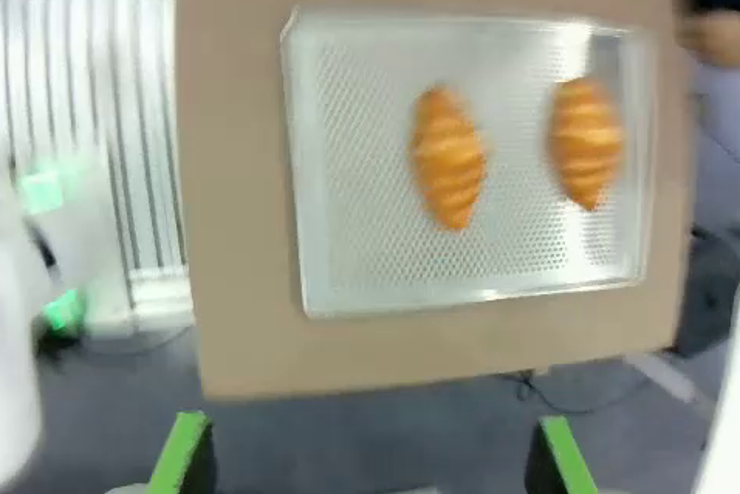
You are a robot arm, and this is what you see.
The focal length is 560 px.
**Please work out how wide the croissant at [448, 152] is. Measure in inches.**
Maybe 2.7in.

**Find the distance between the perforated metal tray at [376, 253] and the camera. Measure in inches.**
Roughly 22.5in from the viewpoint.

**For the log: distance between the perforated metal tray at [376, 253] and the croissant at [448, 152]? Measure in inches.**
About 5.0in.

**If you measured the croissant at [448, 152] with a tape, what would you get along its longest side? Measure in inches.**
close to 5.5in

